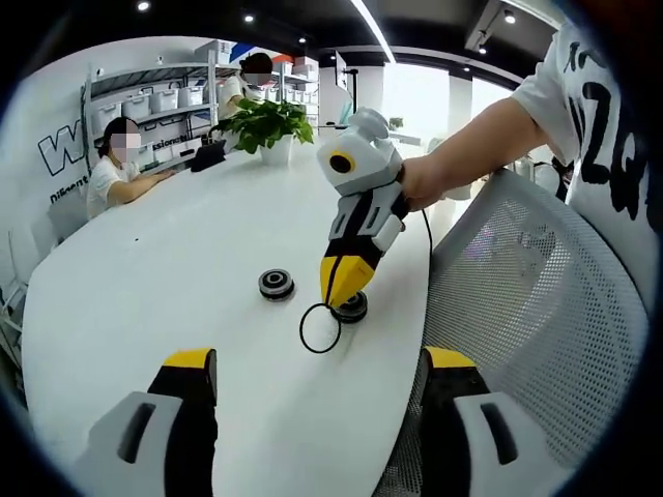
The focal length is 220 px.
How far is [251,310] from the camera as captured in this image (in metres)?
0.246

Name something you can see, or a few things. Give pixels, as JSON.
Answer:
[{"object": "ring", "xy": [322, 329]}, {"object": "grey mesh chair", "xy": [518, 312]}]

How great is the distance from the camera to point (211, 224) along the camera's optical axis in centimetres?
42.5

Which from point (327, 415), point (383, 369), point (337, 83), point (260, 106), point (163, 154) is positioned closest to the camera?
point (327, 415)

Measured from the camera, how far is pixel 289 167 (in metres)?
0.808

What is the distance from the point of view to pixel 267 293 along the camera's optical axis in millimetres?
247

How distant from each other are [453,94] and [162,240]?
18.907ft

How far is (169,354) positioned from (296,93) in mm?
4223

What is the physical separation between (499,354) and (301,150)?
1242 millimetres

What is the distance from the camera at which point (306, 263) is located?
319mm

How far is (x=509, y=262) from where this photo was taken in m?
0.181

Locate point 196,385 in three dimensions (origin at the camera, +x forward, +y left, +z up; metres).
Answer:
(0.064, 0.053, -0.054)

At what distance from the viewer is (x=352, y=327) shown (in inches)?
9.04

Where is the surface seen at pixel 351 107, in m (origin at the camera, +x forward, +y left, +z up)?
(1.782, -0.226, 1.405)

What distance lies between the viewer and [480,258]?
0.780 ft

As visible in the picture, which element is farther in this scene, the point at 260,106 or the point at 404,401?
the point at 260,106

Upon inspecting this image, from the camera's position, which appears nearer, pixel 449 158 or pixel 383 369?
pixel 383 369

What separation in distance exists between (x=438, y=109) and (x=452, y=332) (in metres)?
5.491
